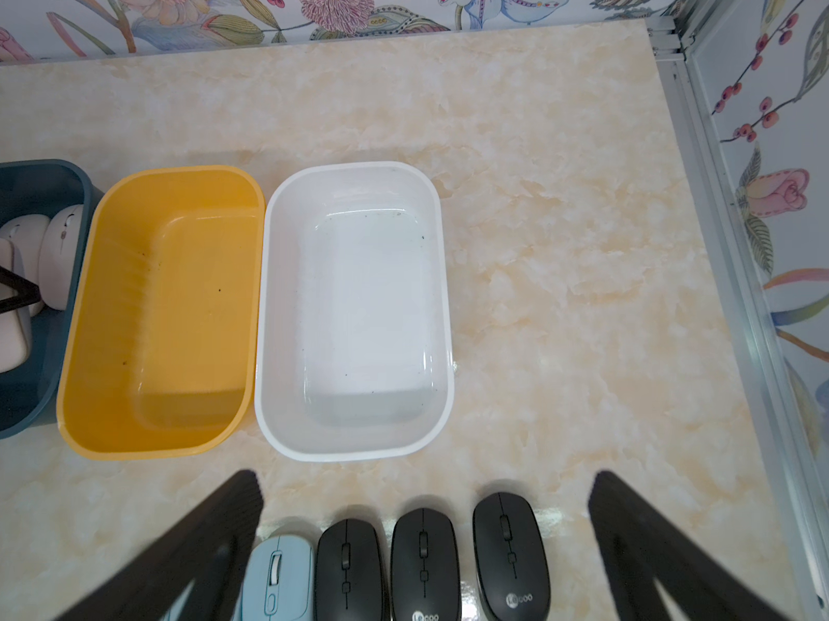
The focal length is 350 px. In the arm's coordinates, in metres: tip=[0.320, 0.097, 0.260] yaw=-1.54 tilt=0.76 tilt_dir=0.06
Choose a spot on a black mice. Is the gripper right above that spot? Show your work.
Black mice: pixel (424, 560)
Where the gripper would land: (432, 442)
Gap right in the image ~ -0.007 m
Gap up in the image ~ -0.088 m
Image right, in the arm's axes = (cos(yaw), sin(yaw)) = (cos(-1.54), sin(-1.54)) = (0.031, -1.000)
Image up, in the arm's axes = (-sin(yaw), cos(yaw)) = (1.000, 0.031)
Move = gap right * image right + gap up * image up = -0.007 * (0.031, -1.000) + (-0.088) * (1.000, 0.031) = (-0.088, 0.004) m
Goal = tip + move = (0.320, 0.097) + (-0.088, 0.004) = (0.232, 0.101) m
Distance to move = sqrt((-0.088)**2 + 0.004**2) = 0.088 m
Lined up (within 0.02 m)? 0.088 >= 0.02, so no
